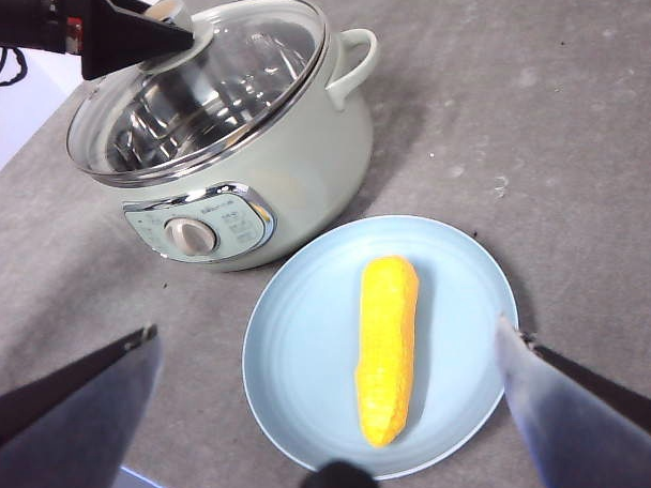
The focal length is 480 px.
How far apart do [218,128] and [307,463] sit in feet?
1.124

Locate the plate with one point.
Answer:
(292, 354)

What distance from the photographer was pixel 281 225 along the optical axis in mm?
386

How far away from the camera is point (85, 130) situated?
17.20 inches

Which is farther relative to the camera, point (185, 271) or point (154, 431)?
point (185, 271)

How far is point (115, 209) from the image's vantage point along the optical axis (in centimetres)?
59.6

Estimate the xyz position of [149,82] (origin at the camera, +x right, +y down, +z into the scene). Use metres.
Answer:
(-0.172, -0.158, 0.477)

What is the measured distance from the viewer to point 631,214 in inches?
13.50

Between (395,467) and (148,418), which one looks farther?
(148,418)

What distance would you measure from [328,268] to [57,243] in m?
0.382

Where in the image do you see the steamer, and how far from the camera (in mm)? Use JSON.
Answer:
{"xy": [271, 171], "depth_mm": 355}

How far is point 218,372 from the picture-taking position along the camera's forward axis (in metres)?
0.397

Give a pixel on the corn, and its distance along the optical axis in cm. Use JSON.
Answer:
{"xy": [387, 348], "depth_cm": 31.4}

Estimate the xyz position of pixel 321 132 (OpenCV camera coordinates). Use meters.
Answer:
(-0.003, -0.086, 0.371)

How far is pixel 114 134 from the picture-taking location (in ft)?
1.481

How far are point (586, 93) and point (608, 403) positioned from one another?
0.427m

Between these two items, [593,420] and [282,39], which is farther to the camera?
[282,39]

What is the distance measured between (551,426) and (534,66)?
0.461 meters

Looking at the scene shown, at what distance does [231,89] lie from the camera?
1.659 ft

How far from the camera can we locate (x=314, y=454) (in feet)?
1.034
